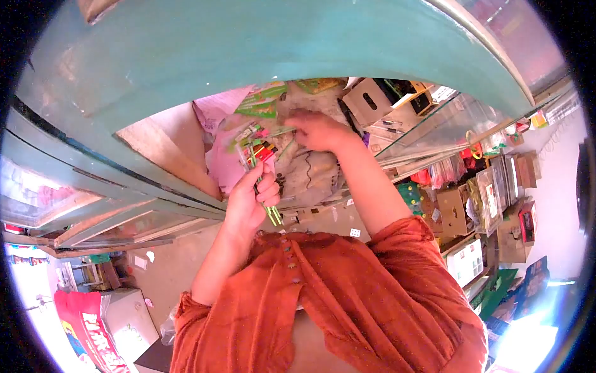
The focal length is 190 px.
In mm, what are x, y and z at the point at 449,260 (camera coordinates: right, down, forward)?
(943, 459, 866)

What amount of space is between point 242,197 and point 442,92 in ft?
2.17

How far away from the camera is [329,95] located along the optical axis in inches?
19.14

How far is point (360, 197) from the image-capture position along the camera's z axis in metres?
0.36

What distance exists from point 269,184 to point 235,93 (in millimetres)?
231

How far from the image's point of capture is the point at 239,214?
333 mm

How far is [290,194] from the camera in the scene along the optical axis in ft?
1.42

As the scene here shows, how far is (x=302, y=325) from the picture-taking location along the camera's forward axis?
7.28 inches

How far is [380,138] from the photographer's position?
49.4 centimetres

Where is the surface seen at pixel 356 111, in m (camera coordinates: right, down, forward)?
(0.152, -0.195, 0.464)

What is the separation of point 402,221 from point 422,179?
879mm

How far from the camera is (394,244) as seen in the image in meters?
0.28

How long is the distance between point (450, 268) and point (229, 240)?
1.27 meters

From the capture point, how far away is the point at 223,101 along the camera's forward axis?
15.35 inches

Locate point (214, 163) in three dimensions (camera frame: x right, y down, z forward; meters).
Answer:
(-0.195, -0.054, 0.421)

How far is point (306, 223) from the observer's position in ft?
3.86
